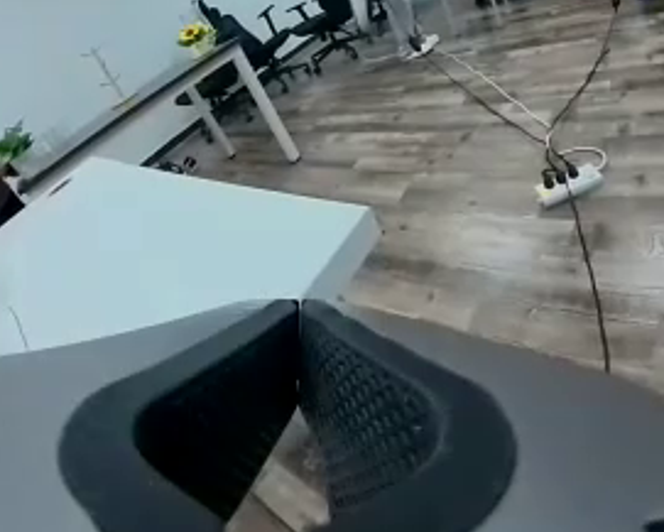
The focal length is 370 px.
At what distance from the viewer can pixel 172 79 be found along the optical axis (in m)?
1.34

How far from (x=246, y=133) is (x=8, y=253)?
7.493ft

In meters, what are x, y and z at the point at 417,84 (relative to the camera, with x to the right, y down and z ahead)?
(0.521, -1.010, 1.919)

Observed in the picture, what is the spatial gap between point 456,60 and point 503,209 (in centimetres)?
127.9

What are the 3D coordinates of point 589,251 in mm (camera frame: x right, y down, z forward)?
(685, 7, 921)

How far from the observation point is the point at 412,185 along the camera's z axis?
1.41m

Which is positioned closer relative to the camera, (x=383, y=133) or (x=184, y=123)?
(x=383, y=133)

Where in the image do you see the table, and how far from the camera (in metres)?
(126,256), 0.314 metres

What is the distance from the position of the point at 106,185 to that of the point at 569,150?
136.7cm

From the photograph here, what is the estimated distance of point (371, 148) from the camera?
1.71 m

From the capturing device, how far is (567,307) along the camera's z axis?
0.87m

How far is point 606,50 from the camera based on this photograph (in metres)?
1.32

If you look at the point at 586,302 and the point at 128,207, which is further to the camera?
the point at 586,302

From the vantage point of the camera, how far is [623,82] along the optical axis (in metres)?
1.17

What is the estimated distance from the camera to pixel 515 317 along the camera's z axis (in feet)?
3.04

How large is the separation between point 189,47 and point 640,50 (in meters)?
2.16

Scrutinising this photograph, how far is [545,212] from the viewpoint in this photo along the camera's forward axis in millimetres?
1058
